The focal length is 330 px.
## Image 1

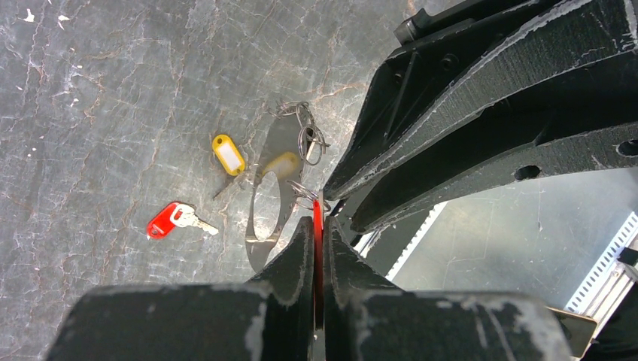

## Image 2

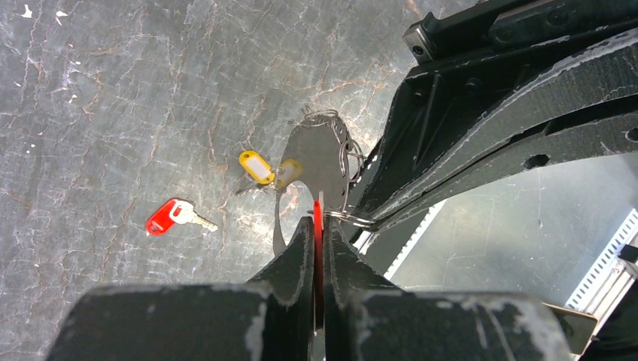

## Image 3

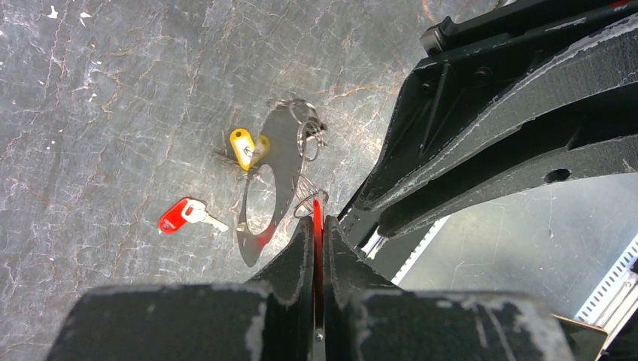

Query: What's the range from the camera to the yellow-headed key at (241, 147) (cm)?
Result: 36.0 cm.
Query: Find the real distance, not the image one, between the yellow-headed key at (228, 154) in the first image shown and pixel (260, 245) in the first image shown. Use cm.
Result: 11.6 cm.
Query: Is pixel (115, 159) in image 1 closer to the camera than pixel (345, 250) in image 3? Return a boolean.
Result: False
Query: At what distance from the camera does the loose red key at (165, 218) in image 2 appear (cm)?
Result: 34.9 cm.
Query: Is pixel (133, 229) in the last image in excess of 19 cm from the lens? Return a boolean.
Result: True
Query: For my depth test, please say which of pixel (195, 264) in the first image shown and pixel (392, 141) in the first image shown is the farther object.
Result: Pixel (195, 264) in the first image shown.
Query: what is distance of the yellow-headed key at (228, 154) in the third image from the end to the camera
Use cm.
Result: 34.9 cm.
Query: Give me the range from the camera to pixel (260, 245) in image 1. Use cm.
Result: 38.9 cm.
